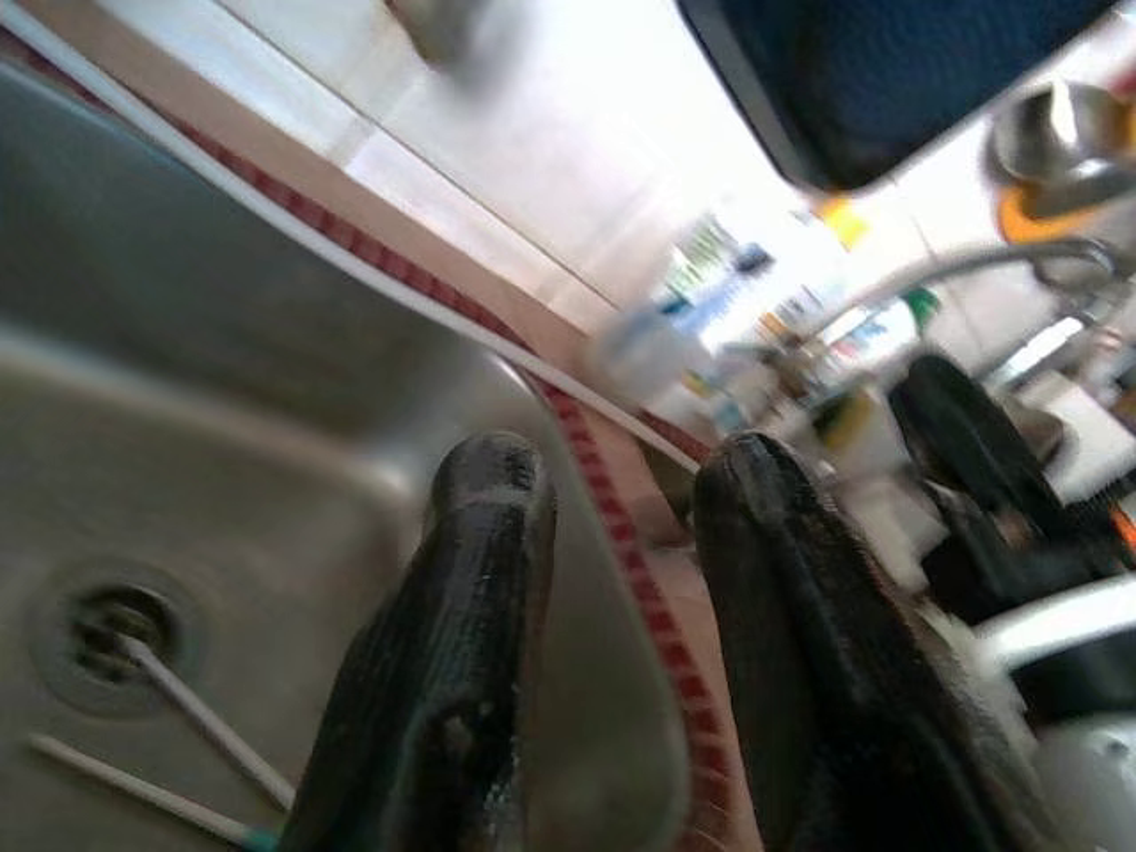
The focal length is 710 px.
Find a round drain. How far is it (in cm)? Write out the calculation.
Location: (100, 599)
Edges: (117, 560), (117, 714)
Span in the image = 714 - 560 = 154 px
Real span ≈ 7.3 cm
Depth = focal length * real span / span in the image = 710 * 7.3 / 154 = 33.7 cm
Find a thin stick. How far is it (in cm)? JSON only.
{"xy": [167, 682], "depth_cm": 32.5}
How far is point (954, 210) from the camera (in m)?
0.648
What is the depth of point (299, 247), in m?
0.360
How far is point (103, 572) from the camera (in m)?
0.334
